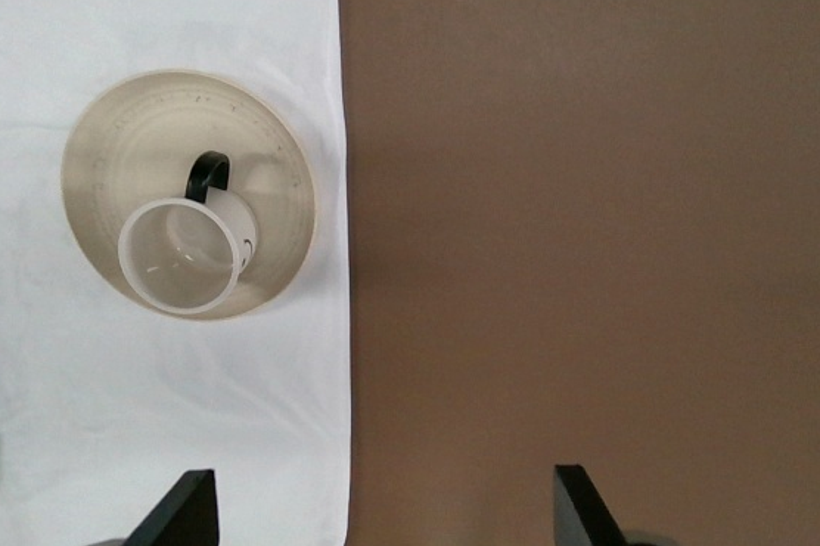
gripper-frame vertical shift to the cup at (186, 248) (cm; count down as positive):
-3.5
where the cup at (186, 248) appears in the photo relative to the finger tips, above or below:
above
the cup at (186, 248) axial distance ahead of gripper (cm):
38.6
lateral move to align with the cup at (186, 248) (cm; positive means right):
-21.1
